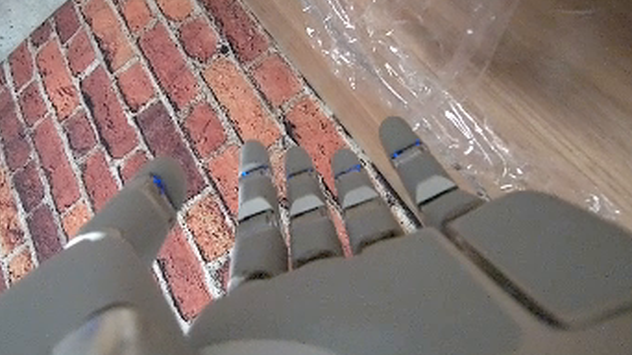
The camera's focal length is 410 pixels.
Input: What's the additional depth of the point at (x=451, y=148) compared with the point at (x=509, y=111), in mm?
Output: 92
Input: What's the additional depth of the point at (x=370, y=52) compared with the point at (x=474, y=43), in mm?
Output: 122
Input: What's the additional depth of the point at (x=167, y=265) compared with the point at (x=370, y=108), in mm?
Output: 190
